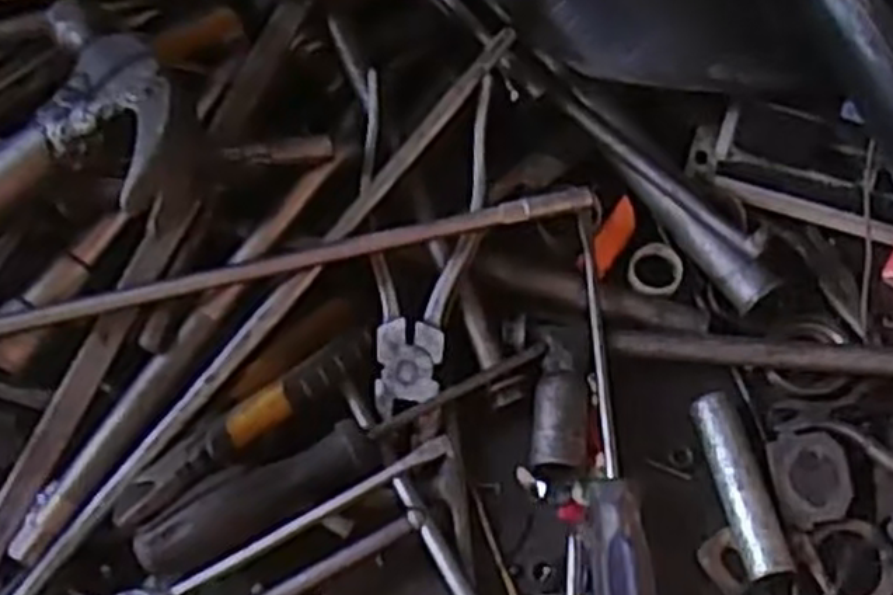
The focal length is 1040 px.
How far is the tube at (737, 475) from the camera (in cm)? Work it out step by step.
Edge pixels: (707, 393), (772, 577)
Real span ≈ 9.3 cm
Span in the image = √((772 - 707)² + (577 - 393)²) = 195 px
Distance = focal length × real span / span in the image = 1040 × 9.3 / 195 = 49.6 cm
